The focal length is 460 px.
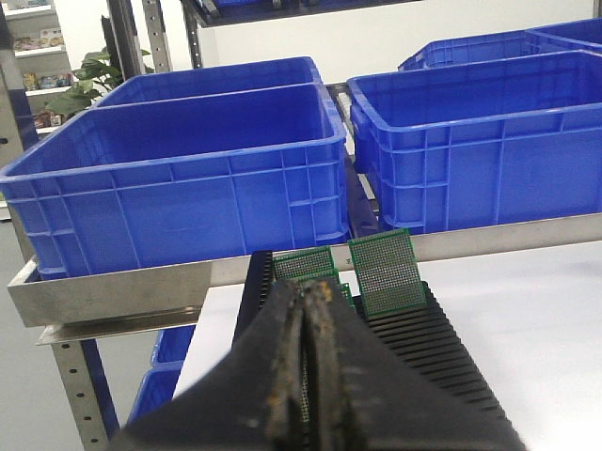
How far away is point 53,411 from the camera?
5.067 ft

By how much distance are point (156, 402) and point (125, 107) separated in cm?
59.4

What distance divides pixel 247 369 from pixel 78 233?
22.22 inches

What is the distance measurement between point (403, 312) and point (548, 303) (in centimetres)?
16.3

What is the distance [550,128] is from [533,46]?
2.051 feet

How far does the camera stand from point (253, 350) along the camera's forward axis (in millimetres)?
86

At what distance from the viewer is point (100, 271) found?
1.973ft

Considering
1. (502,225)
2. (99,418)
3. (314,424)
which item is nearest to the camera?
(314,424)

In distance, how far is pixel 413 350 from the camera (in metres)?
0.38

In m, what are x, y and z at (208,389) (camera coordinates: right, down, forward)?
(-0.014, 0.027, 0.069)

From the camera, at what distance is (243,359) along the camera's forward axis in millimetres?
82

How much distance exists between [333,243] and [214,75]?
0.65m

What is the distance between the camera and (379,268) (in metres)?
0.44

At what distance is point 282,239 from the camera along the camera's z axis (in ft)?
1.96

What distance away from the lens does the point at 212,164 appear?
541 millimetres

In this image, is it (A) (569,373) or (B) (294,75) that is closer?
(A) (569,373)

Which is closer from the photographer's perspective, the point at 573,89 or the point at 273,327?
the point at 273,327

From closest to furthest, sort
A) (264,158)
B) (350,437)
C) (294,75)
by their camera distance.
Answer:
(350,437)
(264,158)
(294,75)

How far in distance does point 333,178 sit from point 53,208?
33.7 centimetres

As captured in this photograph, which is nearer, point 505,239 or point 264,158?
point 264,158

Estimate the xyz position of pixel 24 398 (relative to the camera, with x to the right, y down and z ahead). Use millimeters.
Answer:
(-973, 683, 1631)

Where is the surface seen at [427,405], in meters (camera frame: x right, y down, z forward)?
(0.017, 0.028, 0.064)

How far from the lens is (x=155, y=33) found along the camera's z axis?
1.52 m
